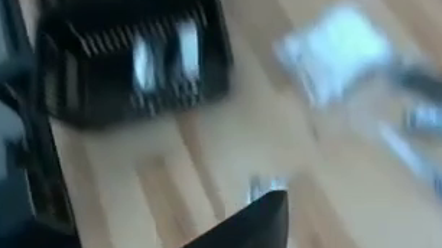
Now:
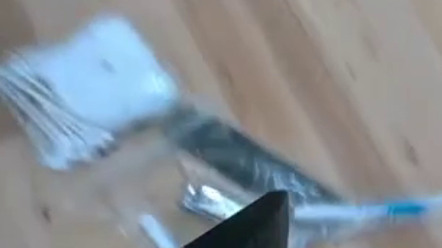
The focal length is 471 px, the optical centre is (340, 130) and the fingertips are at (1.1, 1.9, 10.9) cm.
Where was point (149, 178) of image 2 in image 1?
[381, 105]
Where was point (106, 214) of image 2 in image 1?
[356, 130]
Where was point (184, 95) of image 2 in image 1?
[394, 50]
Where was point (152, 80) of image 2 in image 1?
[372, 43]
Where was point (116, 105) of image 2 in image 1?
[353, 59]
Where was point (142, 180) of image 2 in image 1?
[377, 108]
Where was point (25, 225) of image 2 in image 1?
[303, 140]
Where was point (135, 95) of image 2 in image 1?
[363, 55]
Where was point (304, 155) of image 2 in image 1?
out of view
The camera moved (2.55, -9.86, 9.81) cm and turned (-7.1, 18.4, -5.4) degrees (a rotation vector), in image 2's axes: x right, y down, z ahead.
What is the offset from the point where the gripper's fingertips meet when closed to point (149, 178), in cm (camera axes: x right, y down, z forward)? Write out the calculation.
In image 1: (381, 105)
Lens distortion: small
Corrected for the turn = (381, 105) rotated by (7.1, -18.4, 5.4) degrees = (232, 41)
Disparity in y = 41 - 178 = -137 px
Pixels from centre = 41 - 130 = -89 px
Depth = (focal length * move down - pixels from centre * move ahead) / disparity = (471 * (-9.86) - (-89) * 9.81) / (-137) = (-4644.06 - (-873.09)) / (-137) = -3770.97 / (-137) = 27.5 cm
Right of the camera = (x - centre x) * depth / focal length = (149 - 340) * 27.5 / 471 = -11.2 cm
Down from the camera = (y - centre y) * depth / focal length = (178 - 130) * 27.5 / 471 = 2.8 cm
Offset = (right, down, depth) - fingertips = (-11.2, 2.8, 27.5) - (1.1, 1.9, 10.9) = (-12.3, 0.9, 16.6) cm
Would closing now pinch that exact spot? no
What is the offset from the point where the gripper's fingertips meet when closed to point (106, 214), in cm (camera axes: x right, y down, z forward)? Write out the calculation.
In image 1: (356, 130)
Lens distortion: small
Corrected for the turn = (356, 130) rotated by (7.1, -18.4, 5.4) degrees = (203, 64)
Disparity in y = 64 - 214 = -150 px
Pixels from centre = 64 - 130 = -66 px
Depth = (focal length * move down - pixels from centre * move ahead) / disparity = (471 * (-9.86) - (-66) * 9.81) / (-150) = (-4644.06 - (-647.46)) / (-150) = -3996.6 / (-150) = 26.6 cm
Right of the camera ~ -13.4 cm
Down from the camera ~ 4.8 cm
Offset = (right, down, depth) - fingertips = (-13.4, 4.8, 26.6) - (1.1, 1.9, 10.9) = (-14.5, 2.9, 15.7) cm
Would closing now pinch that exact spot? no
